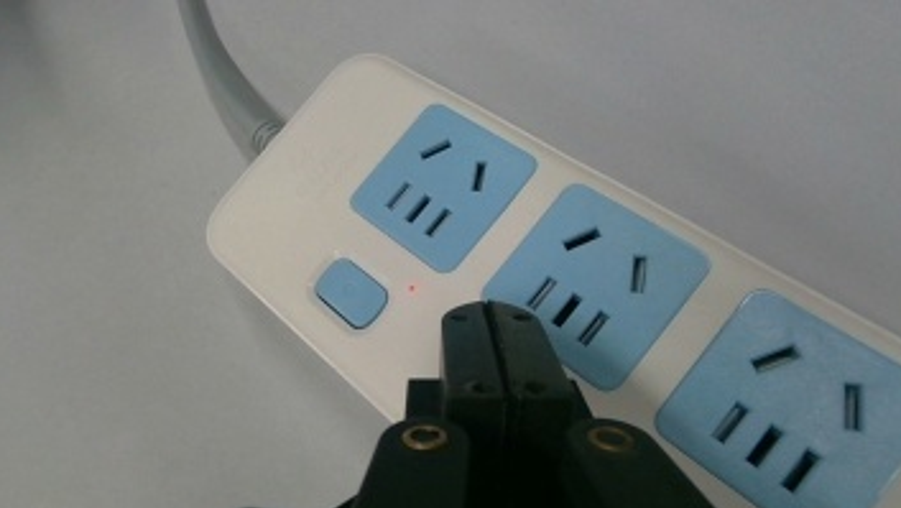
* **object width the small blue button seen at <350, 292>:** 1 cm
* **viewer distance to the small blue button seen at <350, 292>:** 13 cm
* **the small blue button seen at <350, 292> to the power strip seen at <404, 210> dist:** 2 cm
